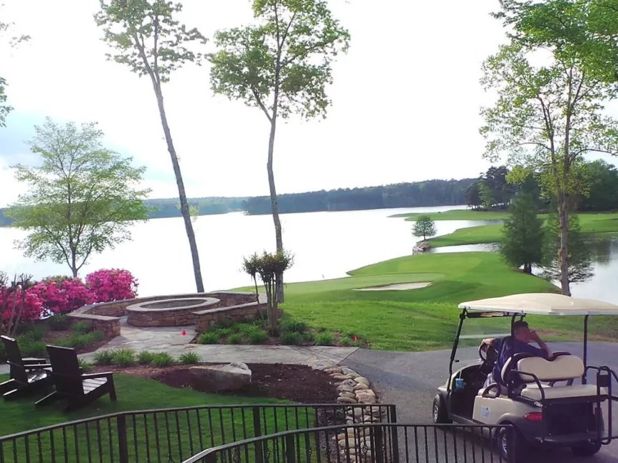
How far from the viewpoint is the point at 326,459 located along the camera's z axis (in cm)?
720

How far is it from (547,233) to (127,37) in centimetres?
3958

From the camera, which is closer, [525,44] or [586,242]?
[525,44]

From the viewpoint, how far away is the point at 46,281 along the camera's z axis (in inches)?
730

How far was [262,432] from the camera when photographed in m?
7.86

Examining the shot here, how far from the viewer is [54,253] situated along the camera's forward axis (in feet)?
117

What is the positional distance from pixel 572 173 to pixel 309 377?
18507mm

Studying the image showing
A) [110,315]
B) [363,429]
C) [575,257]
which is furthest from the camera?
[575,257]

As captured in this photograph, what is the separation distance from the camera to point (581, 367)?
6683 millimetres

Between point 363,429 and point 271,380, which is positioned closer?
point 363,429

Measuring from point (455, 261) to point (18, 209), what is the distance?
32.1 m

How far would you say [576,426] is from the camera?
6489 millimetres

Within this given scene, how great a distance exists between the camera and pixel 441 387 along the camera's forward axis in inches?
330

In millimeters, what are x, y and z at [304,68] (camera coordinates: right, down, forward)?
(-129, -6020, 22831)

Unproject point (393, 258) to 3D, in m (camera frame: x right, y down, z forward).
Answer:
(8.80, 2.75, 62.30)

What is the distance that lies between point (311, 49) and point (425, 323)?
11193 millimetres

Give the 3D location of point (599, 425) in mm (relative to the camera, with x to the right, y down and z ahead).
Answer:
(3208, 2154, 6443)

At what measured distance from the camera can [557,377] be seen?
661cm

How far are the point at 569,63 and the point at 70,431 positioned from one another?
2035 centimetres

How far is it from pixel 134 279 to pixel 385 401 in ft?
45.7

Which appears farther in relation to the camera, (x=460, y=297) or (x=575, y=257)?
(x=575, y=257)

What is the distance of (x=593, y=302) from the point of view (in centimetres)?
680

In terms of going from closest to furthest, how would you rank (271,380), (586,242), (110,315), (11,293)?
(271,380) → (11,293) → (110,315) → (586,242)
